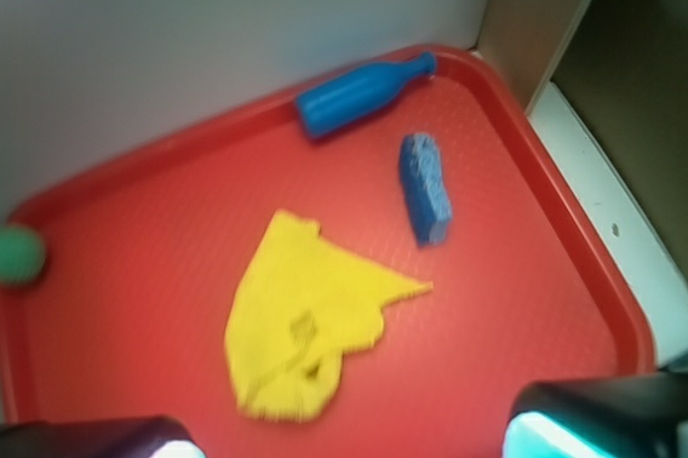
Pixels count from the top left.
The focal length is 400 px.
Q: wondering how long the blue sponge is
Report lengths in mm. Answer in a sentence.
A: The longest side of the blue sponge is approximately 77 millimeters.
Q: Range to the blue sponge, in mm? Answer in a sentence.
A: Looking through the camera, the blue sponge is about 257 millimeters away.
